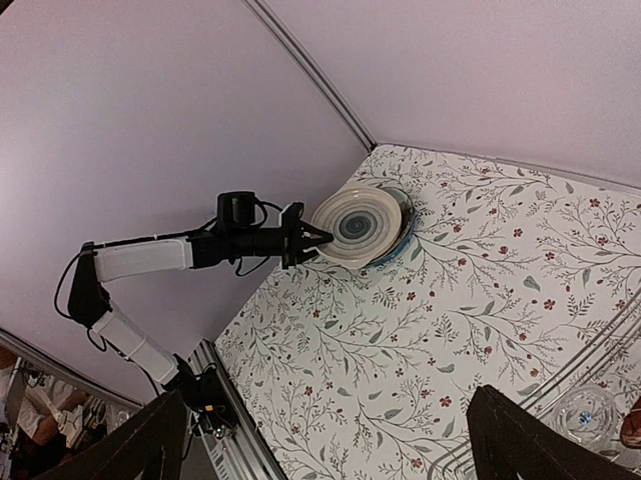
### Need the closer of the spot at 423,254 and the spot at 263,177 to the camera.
spot at 423,254

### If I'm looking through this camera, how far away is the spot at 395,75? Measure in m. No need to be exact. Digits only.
0.65

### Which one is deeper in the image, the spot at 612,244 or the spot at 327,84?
spot at 327,84

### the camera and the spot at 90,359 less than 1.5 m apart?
Yes

